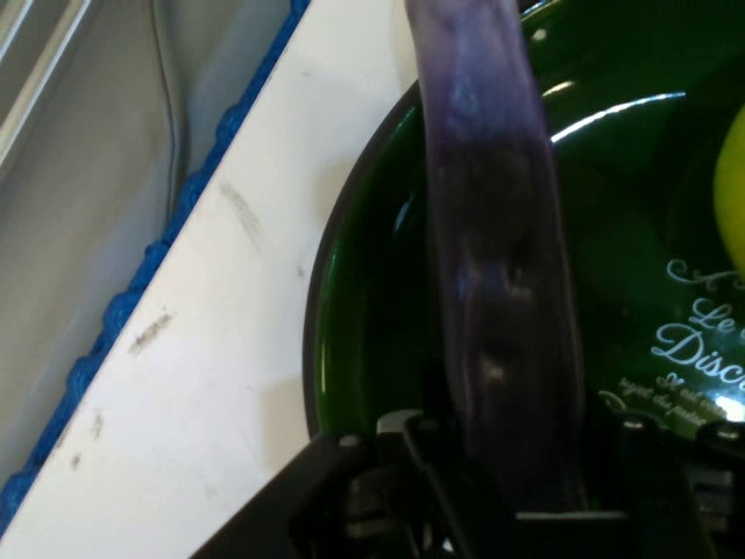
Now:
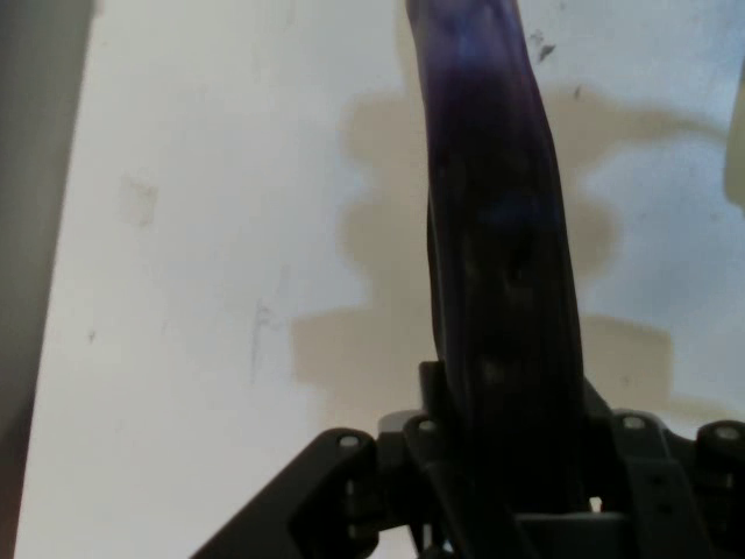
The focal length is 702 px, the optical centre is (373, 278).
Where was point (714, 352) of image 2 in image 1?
out of view
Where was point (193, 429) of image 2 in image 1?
out of view
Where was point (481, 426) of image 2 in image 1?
moved
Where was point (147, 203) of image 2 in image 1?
out of view
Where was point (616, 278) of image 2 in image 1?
out of view
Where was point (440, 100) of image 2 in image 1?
moved
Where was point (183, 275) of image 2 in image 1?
out of view
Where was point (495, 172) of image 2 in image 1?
moved
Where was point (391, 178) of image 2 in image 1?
out of view
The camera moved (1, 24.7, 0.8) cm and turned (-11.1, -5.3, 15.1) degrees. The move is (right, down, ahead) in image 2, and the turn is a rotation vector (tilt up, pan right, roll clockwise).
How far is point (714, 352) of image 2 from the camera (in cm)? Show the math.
In image 1: out of view, so can't triangulate
Depth by eye: about 25.3 cm
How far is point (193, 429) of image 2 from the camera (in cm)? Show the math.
In image 1: out of view, so can't triangulate
Depth by eye: about 32.9 cm
